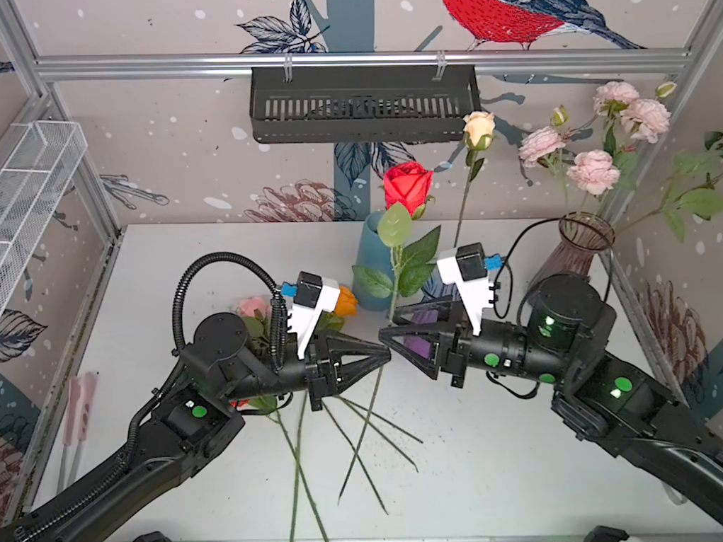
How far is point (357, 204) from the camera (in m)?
1.26
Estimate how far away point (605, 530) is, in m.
0.68
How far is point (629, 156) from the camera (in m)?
0.89
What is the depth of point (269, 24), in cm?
94.4
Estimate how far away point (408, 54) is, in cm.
98.1
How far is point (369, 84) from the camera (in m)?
0.98
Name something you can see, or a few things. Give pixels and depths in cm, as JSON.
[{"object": "red artificial rose", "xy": [691, 190], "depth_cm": 81.4}, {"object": "black hanging basket shelf", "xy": [341, 101], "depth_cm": 110.3}]
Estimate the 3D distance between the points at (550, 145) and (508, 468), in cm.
56.4
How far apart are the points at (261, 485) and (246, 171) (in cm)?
68.3
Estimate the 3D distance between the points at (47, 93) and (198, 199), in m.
0.38
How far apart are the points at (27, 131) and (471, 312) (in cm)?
83.0
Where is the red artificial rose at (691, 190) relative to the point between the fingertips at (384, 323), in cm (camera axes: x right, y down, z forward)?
50.7, -18.9, 20.2
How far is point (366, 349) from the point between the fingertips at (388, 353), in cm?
3.2
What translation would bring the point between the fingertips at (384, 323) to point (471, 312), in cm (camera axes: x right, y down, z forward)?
8.7, -1.9, -6.2
